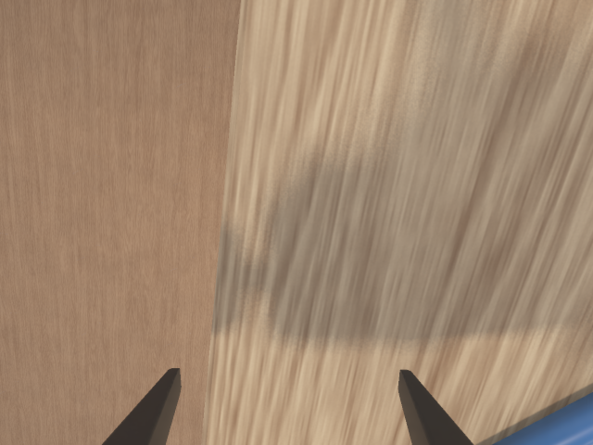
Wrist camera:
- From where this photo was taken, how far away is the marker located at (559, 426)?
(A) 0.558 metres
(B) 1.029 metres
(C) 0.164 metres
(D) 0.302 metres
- C
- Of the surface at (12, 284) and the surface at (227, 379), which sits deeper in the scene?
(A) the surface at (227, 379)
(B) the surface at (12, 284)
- B
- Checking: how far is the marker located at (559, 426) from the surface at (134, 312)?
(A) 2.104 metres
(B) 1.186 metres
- B
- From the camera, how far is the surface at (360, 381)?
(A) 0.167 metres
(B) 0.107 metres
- A
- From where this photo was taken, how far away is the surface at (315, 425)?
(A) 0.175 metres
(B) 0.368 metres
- A
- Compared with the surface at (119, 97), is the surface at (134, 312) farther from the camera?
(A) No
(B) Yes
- B
